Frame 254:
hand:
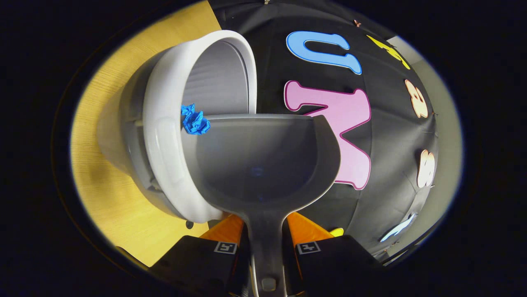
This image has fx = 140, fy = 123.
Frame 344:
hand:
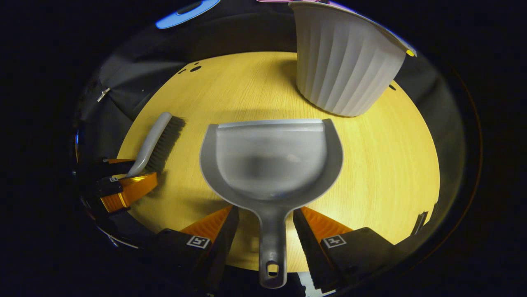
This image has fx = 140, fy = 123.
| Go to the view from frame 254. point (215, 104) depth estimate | 19.5 centimeters |
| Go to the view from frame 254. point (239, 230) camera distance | 9.0 centimeters |
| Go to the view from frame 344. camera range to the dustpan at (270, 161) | 17.1 centimeters |
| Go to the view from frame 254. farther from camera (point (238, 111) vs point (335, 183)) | point (335, 183) |
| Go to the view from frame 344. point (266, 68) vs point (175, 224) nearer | point (175, 224) |
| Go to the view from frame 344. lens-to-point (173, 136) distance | 23.5 centimeters |
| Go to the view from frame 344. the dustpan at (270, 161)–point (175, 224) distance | 22.6 centimeters |
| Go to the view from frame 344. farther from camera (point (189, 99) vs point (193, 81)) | point (193, 81) |
